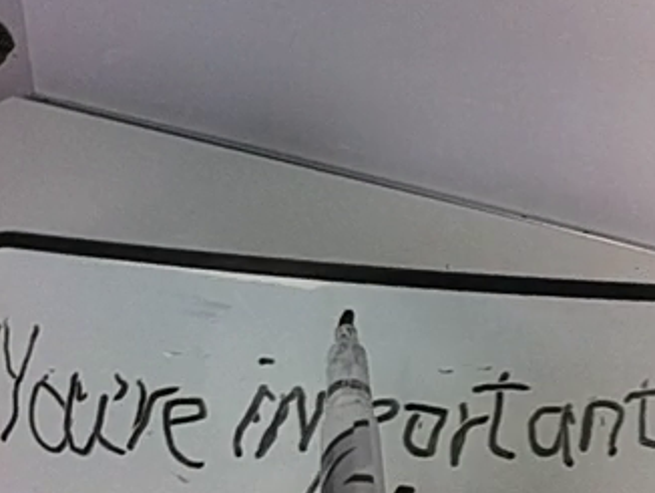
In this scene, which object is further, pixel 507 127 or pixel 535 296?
pixel 507 127

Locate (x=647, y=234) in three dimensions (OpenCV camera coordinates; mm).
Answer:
(309, -8, 619)

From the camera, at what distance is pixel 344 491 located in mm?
99

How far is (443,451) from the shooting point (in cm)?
22.6

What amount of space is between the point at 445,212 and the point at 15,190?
432 mm

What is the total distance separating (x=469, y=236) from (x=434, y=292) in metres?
0.39

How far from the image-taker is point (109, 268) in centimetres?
23.8

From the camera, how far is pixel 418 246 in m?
0.59

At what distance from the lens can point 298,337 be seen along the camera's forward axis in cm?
23.0

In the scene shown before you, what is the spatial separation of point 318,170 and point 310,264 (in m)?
0.48

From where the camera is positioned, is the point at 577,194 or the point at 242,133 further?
the point at 242,133

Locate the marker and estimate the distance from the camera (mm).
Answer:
[344, 439], 112 mm

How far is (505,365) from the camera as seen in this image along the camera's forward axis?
0.730 feet

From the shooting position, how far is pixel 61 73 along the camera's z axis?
887mm

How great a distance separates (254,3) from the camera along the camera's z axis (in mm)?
689

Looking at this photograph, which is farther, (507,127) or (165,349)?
(507,127)

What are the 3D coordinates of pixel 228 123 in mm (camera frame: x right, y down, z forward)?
(-116, -142, 790)

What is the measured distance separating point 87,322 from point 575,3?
0.48 meters
